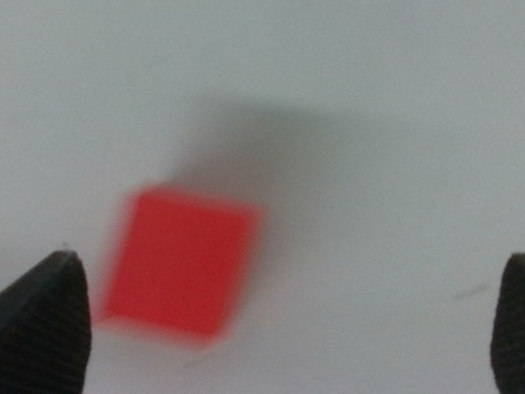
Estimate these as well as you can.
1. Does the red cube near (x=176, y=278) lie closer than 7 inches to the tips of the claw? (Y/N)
Y
